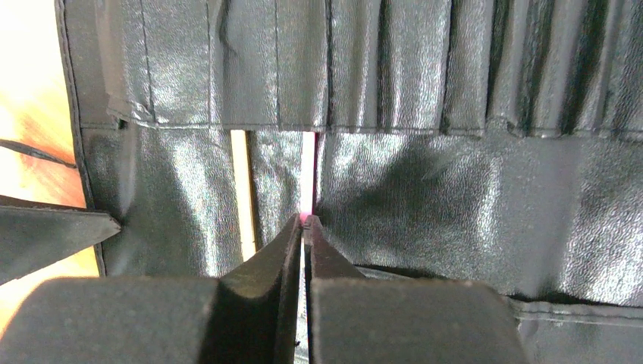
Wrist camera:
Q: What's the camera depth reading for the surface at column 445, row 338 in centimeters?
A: 3.0 cm
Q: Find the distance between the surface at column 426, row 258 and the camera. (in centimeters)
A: 14.0 cm
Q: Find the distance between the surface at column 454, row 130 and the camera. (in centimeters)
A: 12.6 cm
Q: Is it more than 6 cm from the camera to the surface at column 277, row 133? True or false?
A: true
